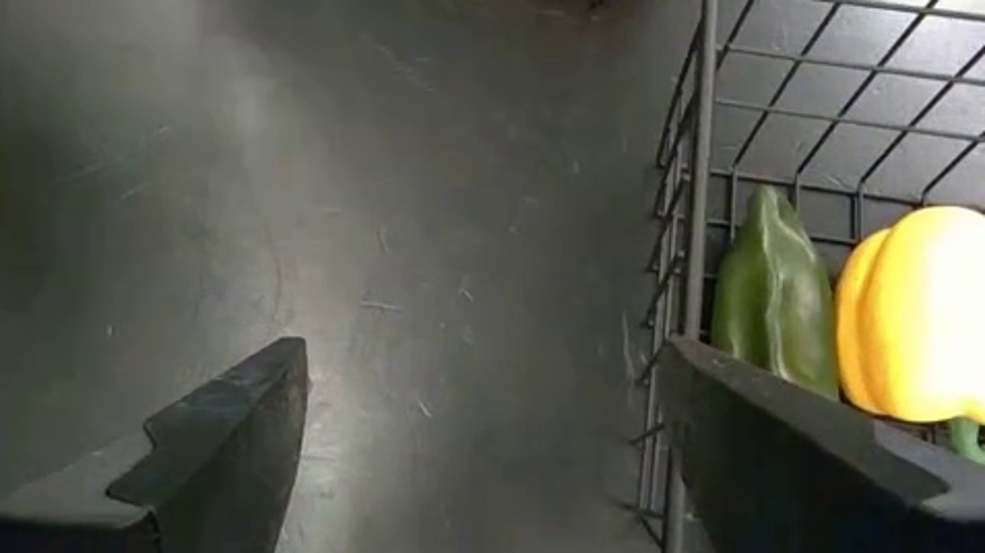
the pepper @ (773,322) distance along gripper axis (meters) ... 0.13
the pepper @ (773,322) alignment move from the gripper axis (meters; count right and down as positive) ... [+0.12, +0.05]
